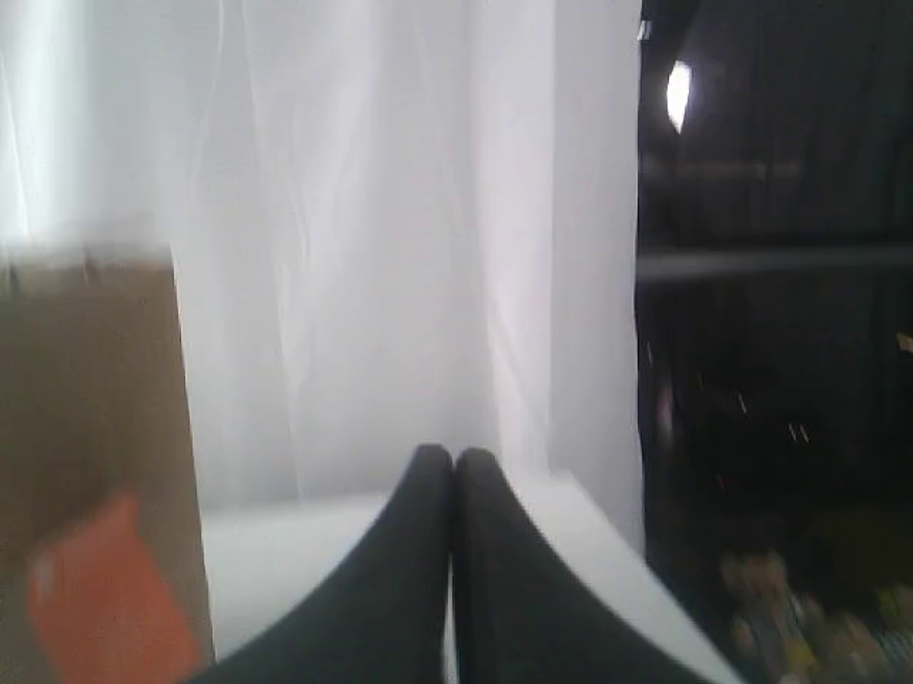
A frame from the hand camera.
Input: What move in the plane at right angles to the fingers makes the tool tip face the brown paper bag seen at x=103, y=576 head-on? [centimeters] Answer in JSON. Use signs: + is right and up.
Output: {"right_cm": -15.7, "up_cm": -15.3}
Input: How far in front of the tool tip does the brown paper bag seen at x=103, y=576 sit along the gripper's pointing direction, ignoring sideways offset? [centimeters] Answer in JSON.
Output: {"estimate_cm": 16.0}
